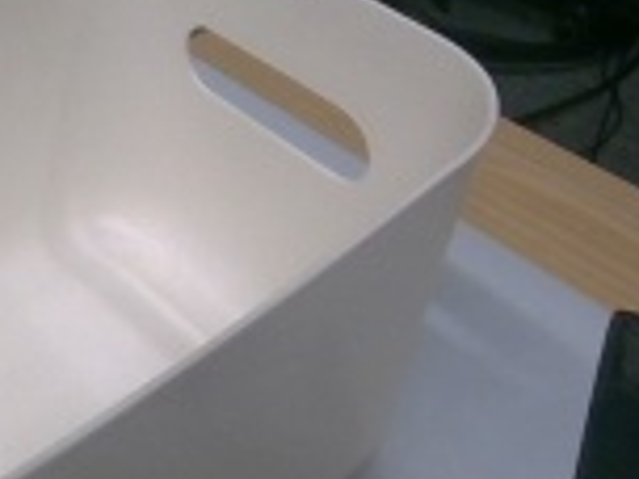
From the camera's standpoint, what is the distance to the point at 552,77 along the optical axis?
1651mm

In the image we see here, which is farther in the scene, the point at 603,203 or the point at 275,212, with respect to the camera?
the point at 603,203

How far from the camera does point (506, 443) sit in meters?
0.34

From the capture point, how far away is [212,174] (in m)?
0.34

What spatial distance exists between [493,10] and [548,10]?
86mm

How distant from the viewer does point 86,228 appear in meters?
0.38

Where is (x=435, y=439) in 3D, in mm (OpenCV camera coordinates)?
(39, 71, 339)

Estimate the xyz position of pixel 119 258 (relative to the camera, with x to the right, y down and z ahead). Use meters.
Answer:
(-0.083, 0.008, 0.377)

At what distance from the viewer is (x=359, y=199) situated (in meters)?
0.30

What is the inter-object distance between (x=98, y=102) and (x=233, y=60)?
0.18 metres

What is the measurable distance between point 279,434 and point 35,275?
179 millimetres

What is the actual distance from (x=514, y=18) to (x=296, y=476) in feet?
5.03

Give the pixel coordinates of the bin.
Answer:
(94, 413)

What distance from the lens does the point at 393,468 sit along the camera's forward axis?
0.33 meters

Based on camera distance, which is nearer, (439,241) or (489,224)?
(439,241)

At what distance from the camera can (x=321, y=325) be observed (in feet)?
0.68

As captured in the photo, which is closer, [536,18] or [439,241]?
[439,241]

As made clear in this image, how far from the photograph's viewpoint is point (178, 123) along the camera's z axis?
34.2 centimetres
